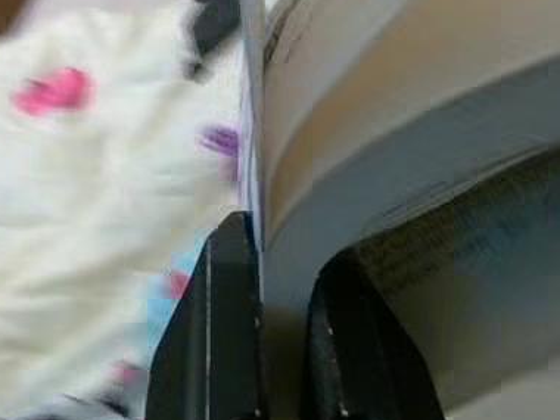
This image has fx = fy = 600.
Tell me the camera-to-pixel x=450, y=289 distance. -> Approximately 11.8 cm
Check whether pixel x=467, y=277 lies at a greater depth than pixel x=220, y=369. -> Yep
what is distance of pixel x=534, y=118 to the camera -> Approximately 6.9 cm
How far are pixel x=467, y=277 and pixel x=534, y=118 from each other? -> Approximately 5.5 cm
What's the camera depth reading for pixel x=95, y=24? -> Approximately 58.7 cm
